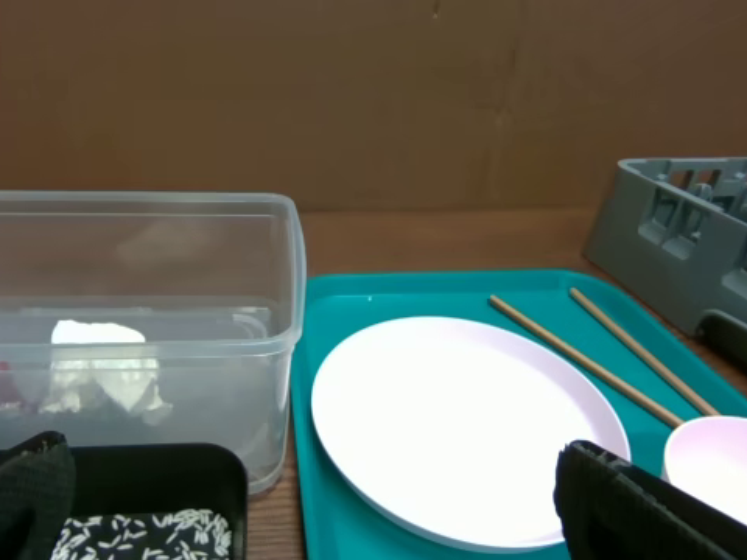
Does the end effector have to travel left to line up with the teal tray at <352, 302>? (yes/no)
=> No.
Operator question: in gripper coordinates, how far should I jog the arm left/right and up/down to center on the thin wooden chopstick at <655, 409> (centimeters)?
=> Go 22.7cm to the right and 15.2cm down.
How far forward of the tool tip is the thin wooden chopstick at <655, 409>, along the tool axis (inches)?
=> It's 7.6in.
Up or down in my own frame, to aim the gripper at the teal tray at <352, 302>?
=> Move the gripper down.
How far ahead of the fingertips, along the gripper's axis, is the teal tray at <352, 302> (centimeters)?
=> 31.7cm along the approach axis.
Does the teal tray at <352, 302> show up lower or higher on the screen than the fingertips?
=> In the picture, the teal tray at <352, 302> appears higher than the fingertips.
